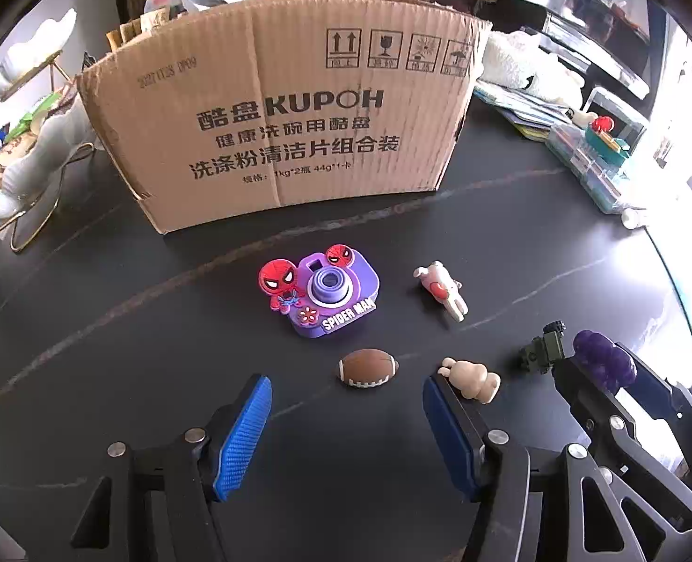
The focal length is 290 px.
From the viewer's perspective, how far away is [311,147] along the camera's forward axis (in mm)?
167

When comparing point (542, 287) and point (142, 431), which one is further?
point (542, 287)

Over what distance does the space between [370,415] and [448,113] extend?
0.621 feet

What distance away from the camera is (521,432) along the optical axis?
134mm

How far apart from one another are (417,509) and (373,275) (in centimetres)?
13.5

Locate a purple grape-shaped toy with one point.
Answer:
[601,358]

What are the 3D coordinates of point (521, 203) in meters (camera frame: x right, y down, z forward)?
(0.167, -0.077, 0.233)

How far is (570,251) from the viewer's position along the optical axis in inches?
8.17

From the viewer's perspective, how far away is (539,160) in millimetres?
282

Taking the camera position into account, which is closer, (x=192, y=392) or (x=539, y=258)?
(x=192, y=392)

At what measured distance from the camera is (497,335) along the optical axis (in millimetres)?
167

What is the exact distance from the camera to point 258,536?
0.103m

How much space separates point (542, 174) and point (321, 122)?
0.272 meters

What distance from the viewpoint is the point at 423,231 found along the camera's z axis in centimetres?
20.7

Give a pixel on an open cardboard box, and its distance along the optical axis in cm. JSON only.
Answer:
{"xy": [290, 114], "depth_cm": 14.2}

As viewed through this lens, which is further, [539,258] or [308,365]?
[539,258]

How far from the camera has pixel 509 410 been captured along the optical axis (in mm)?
142

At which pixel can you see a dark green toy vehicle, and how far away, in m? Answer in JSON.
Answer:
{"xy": [544, 348], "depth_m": 0.134}

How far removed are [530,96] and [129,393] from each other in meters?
0.628

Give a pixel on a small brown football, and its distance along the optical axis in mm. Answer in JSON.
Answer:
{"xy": [367, 368], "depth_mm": 139}

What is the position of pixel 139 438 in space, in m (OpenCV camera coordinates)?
(-0.129, 0.094, 0.125)
